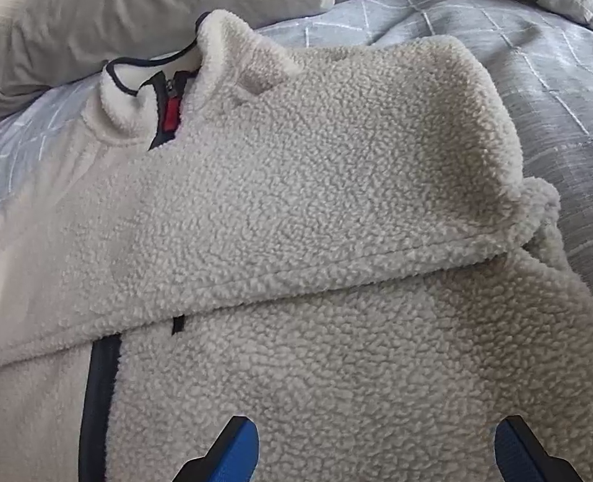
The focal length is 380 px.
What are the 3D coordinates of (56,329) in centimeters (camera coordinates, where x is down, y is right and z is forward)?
(4.9, -17.1, 22.3)

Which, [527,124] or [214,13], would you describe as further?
[214,13]

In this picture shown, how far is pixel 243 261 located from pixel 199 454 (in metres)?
0.102

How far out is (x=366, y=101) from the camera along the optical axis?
9.86 inches

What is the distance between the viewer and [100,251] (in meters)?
0.247

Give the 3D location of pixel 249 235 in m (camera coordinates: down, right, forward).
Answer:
(-0.004, -0.027, 0.215)

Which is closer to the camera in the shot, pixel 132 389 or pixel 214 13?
pixel 132 389

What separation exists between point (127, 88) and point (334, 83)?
0.782 ft

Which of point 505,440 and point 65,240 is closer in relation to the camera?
point 505,440

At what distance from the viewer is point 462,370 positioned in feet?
0.498

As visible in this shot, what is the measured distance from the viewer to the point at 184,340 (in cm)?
20.1

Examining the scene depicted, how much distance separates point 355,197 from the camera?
0.209 m

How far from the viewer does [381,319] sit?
179 mm

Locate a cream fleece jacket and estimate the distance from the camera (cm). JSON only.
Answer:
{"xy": [350, 270], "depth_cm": 18.2}

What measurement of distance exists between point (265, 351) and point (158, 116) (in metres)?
0.276

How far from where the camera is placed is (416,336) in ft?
0.554

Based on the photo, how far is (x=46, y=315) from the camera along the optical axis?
232 mm

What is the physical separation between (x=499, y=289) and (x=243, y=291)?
0.418 feet
